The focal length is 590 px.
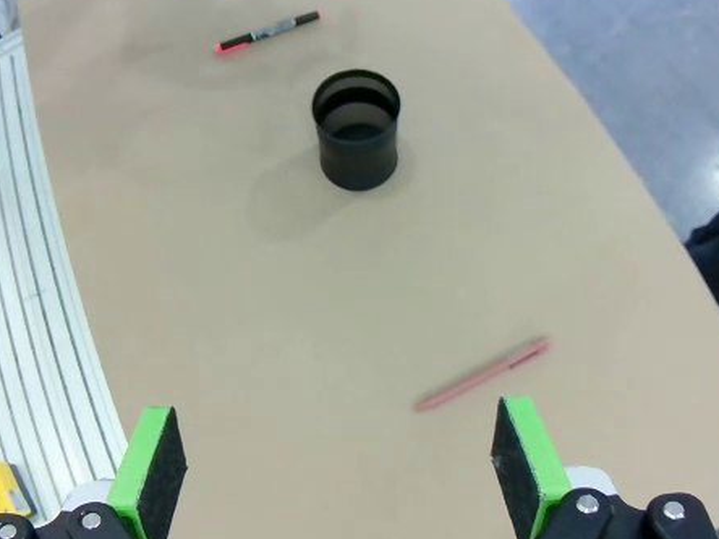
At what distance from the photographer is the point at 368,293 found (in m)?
0.57

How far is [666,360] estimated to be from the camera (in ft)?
1.75

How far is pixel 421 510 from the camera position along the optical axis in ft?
1.64

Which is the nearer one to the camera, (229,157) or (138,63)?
(229,157)

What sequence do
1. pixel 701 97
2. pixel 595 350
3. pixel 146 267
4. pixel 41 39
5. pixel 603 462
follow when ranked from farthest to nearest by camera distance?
pixel 701 97
pixel 41 39
pixel 146 267
pixel 595 350
pixel 603 462

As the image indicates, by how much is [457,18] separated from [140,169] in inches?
16.56

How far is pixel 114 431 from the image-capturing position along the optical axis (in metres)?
0.66

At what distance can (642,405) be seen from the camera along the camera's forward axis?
523mm

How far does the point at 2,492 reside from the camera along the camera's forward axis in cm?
58.2

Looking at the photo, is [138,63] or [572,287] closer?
[572,287]

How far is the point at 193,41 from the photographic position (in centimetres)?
67.7

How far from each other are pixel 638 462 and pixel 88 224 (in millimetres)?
624

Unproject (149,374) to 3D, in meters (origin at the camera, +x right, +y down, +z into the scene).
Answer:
(-0.205, 0.105, 0.549)

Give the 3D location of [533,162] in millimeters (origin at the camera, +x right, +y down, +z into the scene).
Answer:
(188, -113, 608)

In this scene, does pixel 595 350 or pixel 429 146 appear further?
pixel 429 146

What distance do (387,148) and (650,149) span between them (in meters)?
1.45

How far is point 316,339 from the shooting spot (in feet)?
1.82

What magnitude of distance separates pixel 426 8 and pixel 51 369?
2.184 feet

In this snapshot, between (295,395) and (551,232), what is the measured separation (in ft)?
0.99

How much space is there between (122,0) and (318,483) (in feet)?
2.18

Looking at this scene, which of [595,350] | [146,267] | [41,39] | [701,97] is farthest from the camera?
[701,97]

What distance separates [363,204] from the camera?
23.57 inches

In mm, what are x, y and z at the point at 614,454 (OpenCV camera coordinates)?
(244, 177, 509)
